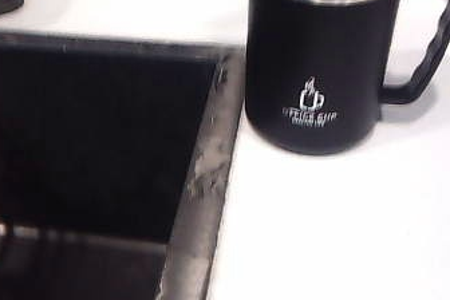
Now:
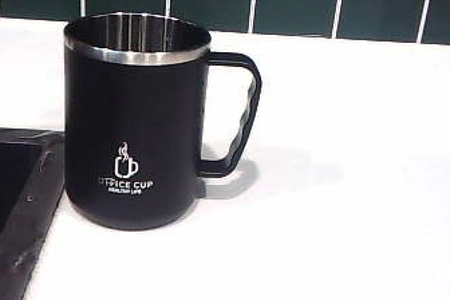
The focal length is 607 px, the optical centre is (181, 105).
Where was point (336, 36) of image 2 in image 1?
out of view
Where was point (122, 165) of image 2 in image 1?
[308, 98]
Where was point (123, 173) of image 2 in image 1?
[309, 105]
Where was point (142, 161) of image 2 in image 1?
[328, 94]
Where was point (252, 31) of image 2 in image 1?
out of view
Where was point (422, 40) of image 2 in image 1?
out of view
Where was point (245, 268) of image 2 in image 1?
[430, 201]
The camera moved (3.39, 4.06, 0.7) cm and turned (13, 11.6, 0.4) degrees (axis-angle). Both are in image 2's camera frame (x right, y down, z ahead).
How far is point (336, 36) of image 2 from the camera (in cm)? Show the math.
In image 1: out of view, so can't triangulate
Estimated depth ≈ 56.5 cm
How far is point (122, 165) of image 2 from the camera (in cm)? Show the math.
In image 1: (308, 98)
Lens distortion: small
Without the rotation = (308, 98) rotated by (-13, -11.6, -0.4) degrees = (185, 236)
Disparity in y = 236 − 165 = 71 px
Pixels from centre = 236 − 105 = 131 px
Depth = (focal length × move down − pixels from centre × move ahead) / disparity = (607 × 4.06 − 131 × 0.7) / 71 = (2464.42 − 91.7) / 71 = 2372.72 / 71 = 33.4 cm
